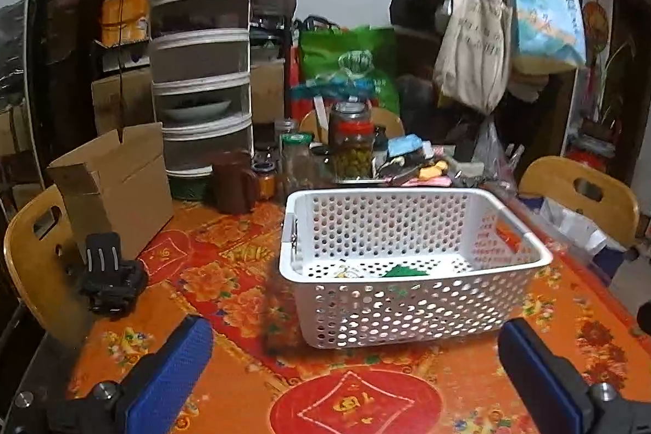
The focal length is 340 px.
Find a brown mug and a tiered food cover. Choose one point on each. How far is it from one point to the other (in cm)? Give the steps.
Brown mug: pixel (235, 183), depth ≈ 65.0 cm
Tiered food cover: pixel (202, 59), depth ≈ 59.4 cm
Difference across the image ≈ 26.8 cm
Depth difference = 65.0 − 59.4 = 5.6 cm
Straight-line distance = √(difference across the image² + depth difference²) = √(26.8² + 5.6²) = 27.4 cm
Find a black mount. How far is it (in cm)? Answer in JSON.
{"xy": [109, 279], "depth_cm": 38.7}
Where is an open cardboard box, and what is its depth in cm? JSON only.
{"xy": [112, 191], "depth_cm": 43.6}
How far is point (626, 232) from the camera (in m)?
0.656
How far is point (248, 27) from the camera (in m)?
0.668
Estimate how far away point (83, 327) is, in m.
0.357
